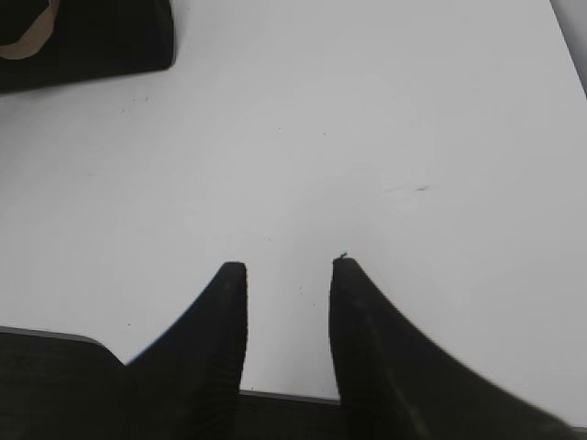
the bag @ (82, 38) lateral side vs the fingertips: left
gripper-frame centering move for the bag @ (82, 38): 189 mm left, 38 mm up
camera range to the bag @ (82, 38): 425 mm
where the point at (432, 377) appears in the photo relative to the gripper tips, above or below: below
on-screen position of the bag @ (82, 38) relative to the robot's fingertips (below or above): above
